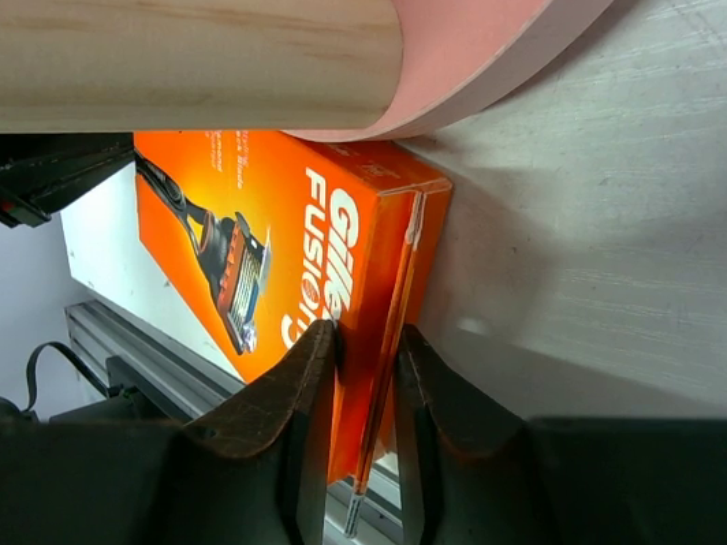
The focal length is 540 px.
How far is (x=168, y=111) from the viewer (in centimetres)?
8.1

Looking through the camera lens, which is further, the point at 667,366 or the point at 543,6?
the point at 667,366

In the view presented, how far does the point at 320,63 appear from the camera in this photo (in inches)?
3.57

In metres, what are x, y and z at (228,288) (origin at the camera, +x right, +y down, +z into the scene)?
(-0.050, 0.006, 0.199)

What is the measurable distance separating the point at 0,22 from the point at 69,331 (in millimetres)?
654

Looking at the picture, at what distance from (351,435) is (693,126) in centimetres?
10.9

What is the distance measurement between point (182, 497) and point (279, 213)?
12.8 cm

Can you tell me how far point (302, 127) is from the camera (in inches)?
4.06

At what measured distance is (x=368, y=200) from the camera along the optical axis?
0.390 ft

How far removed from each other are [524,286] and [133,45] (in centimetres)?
9.1

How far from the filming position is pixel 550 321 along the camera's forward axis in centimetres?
11.9

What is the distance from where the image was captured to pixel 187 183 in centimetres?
21.3

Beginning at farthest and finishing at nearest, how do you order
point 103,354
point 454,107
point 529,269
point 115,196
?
1. point 103,354
2. point 115,196
3. point 529,269
4. point 454,107

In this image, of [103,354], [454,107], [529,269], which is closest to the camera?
[454,107]

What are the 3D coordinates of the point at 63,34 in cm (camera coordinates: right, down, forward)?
(-3.7, -3.0, 6.6)

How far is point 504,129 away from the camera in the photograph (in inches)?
4.67

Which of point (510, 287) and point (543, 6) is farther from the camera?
point (510, 287)

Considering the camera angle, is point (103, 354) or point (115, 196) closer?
point (115, 196)

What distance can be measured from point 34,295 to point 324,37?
0.638 m

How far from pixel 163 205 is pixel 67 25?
0.188 meters

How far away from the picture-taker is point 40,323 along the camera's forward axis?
0.616 meters

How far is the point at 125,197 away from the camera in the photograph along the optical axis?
366 millimetres

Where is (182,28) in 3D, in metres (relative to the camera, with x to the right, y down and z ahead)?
(-0.025, -0.034, 0.074)
